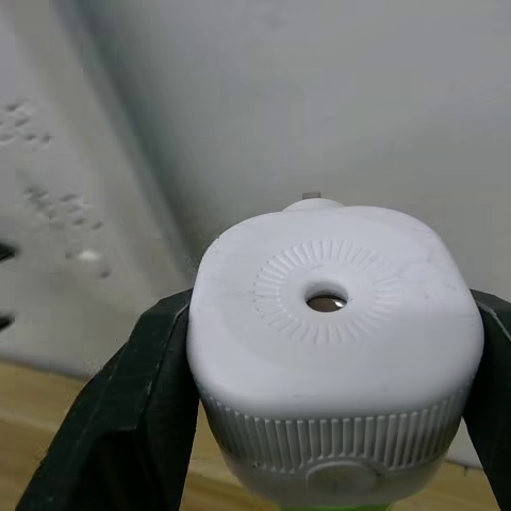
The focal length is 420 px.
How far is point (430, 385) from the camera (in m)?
0.07
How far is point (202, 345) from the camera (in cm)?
7.3
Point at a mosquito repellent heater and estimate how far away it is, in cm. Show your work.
Pixel: (335, 334)
Edge pixels: (188, 352), (480, 352)
Size in the image = 480 - 188 = 292 px
True size: about 5.0 cm
Depth = focal length * true size / size in the image = 420 * 5.0 / 292 = 7.2 cm
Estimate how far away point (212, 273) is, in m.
0.09
